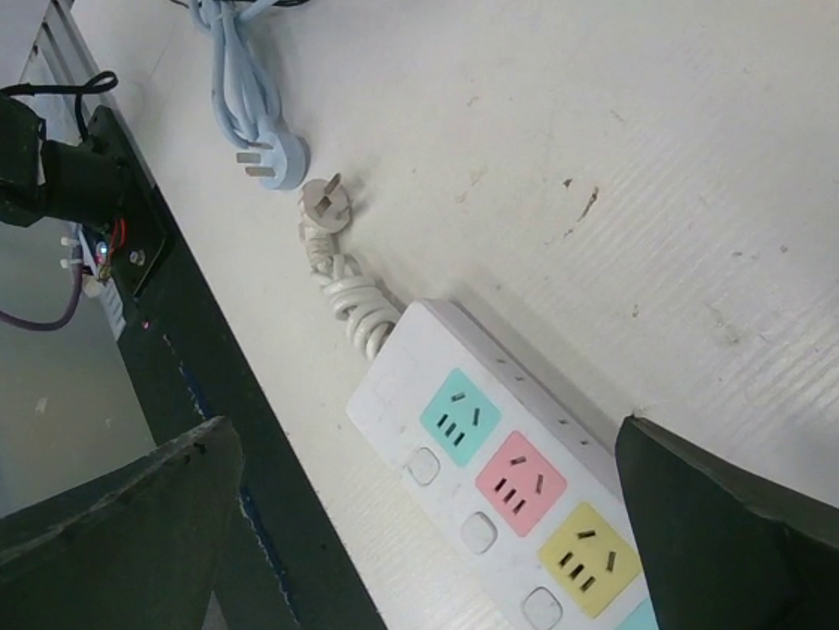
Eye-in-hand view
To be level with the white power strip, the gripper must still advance 57 mm.
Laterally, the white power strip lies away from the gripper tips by 32 mm right.
